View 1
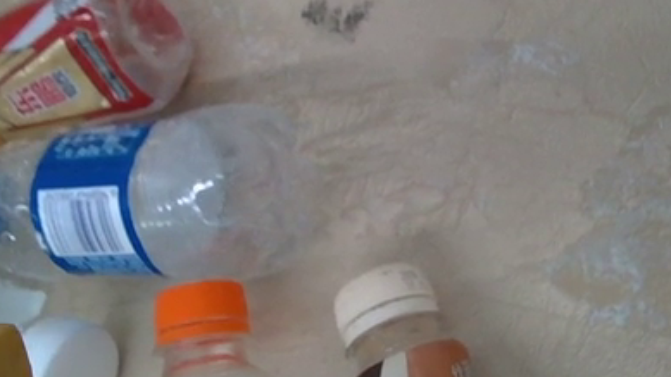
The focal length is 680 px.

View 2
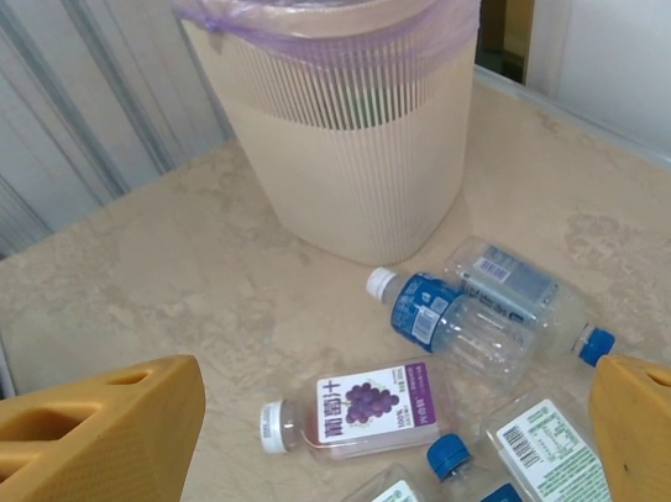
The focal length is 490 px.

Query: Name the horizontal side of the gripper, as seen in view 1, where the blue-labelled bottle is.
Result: left
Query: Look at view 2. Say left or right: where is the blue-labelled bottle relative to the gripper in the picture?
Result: right
